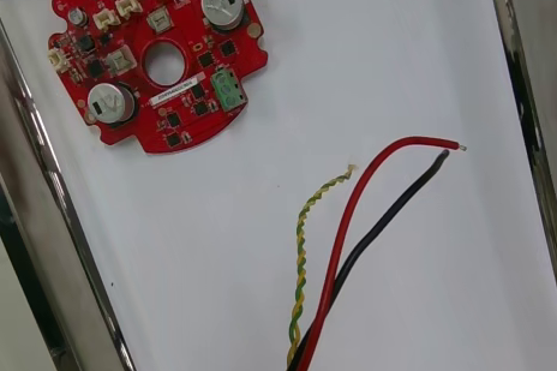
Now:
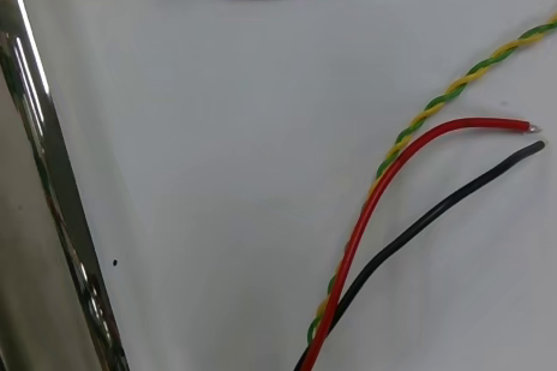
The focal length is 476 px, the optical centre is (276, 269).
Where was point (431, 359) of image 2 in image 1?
[274, 310]
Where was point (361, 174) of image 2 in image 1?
[223, 225]
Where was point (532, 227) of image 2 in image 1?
[304, 238]
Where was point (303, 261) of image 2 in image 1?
[203, 270]
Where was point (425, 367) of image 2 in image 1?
[272, 315]
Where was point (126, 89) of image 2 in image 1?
[110, 200]
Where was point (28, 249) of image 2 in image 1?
[70, 280]
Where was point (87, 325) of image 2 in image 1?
[101, 318]
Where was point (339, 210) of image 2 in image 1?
[216, 243]
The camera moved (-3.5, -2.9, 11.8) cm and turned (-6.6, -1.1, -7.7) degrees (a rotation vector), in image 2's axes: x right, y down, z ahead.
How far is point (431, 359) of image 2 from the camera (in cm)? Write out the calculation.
In image 1: (274, 310)
Lens distortion: small
With the camera's turn undone = (274, 310) rotated by (6.6, 1.1, 7.7) degrees = (281, 255)
Parallax in x = 281 − 431 = -150 px
Pixels from centre = 281 − 276 = 5 px
Depth = (focal length × move right − pixels from centre × move ahead) ÷ parallax = (476 × (-3.5) − 5 × 11.8) ÷ (-150) = (-1666 − 59) ÷ (-150) = -1725 ÷ (-150) = 11.5 cm
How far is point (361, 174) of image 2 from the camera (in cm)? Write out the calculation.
In image 1: (223, 225)
Lens distortion: small
With the camera's turn undone = (223, 225) rotated by (6.6, 1.1, 7.7) degrees = (242, 163)
Parallax in x = 242 − 361 = -119 px
Pixels from centre = 242 − 276 = -34 px
Depth = (focal length × move right − pixels from centre × move ahead) ÷ parallax = (476 × (-3.5) − (-34) × 11.8) ÷ (-119) = (-1666 − (-401.2)) ÷ (-119) = -1264.8 ÷ (-119) = 10.6 cm
